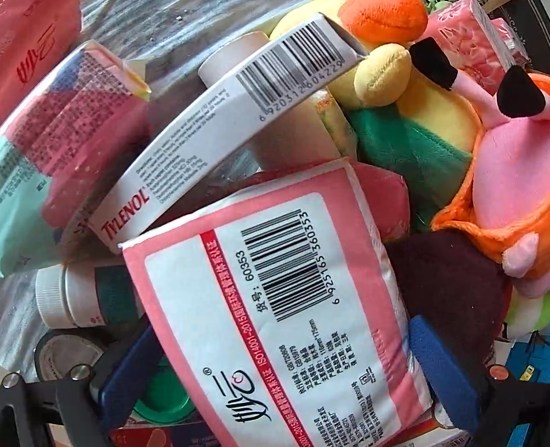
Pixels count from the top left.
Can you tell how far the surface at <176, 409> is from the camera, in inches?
4.3 inches
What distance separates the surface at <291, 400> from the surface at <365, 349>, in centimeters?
2.9 centimeters
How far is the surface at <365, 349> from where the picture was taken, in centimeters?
8.4 centimeters
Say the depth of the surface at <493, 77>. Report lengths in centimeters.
15.8 centimeters
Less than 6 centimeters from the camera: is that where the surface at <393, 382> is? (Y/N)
N
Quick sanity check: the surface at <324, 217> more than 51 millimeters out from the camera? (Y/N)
Y
